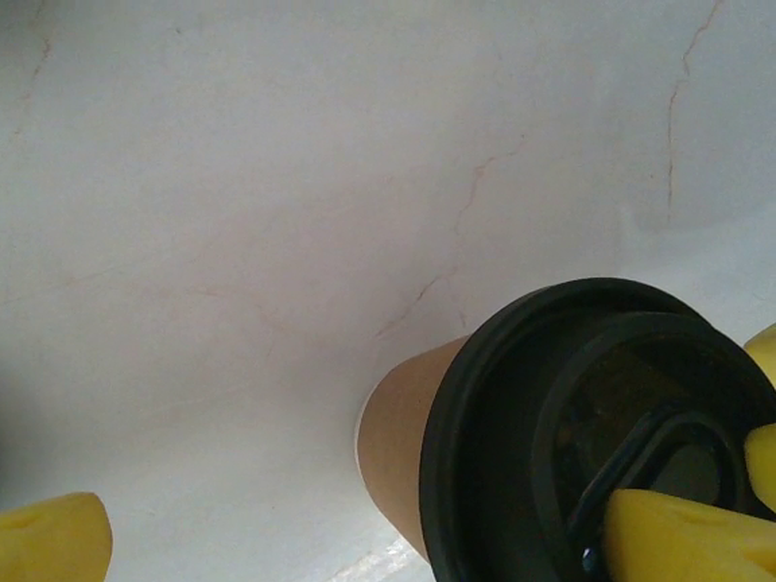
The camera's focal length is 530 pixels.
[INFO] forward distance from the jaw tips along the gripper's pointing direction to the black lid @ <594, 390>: 1.7 cm.
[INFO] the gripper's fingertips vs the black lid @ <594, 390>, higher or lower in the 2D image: Lower.
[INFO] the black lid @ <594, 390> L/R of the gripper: Right.
